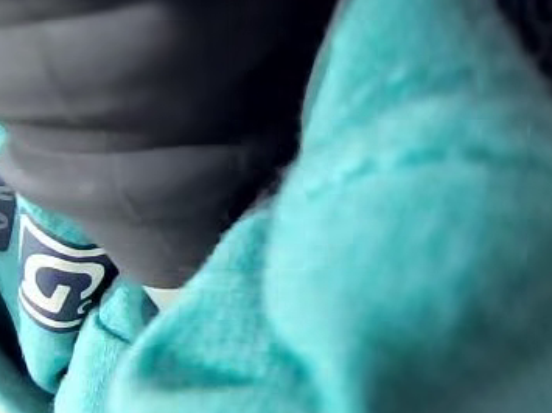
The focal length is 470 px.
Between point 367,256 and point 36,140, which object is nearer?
point 367,256

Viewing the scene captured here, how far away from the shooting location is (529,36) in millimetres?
52

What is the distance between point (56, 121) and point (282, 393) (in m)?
0.047

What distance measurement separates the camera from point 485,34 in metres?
0.040

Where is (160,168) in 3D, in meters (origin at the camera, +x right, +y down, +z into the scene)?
(-0.016, -0.005, 0.067)

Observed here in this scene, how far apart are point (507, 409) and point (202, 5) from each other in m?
0.051

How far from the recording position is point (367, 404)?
36 millimetres

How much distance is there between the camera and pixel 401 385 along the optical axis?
0.119 ft

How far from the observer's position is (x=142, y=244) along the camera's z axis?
0.251 ft

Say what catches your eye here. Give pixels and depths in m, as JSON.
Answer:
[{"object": "teal cloth", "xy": [451, 333], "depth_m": 0.036}]

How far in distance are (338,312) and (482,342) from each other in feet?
0.039

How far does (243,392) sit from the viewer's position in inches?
1.81

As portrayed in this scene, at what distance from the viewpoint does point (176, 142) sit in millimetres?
67

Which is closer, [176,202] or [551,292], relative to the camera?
[551,292]

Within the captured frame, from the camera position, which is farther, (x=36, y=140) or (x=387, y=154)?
(x=36, y=140)

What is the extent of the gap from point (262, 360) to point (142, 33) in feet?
0.128

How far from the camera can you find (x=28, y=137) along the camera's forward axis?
7.0 cm

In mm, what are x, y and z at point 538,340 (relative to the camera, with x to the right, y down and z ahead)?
(21, 11, 36)
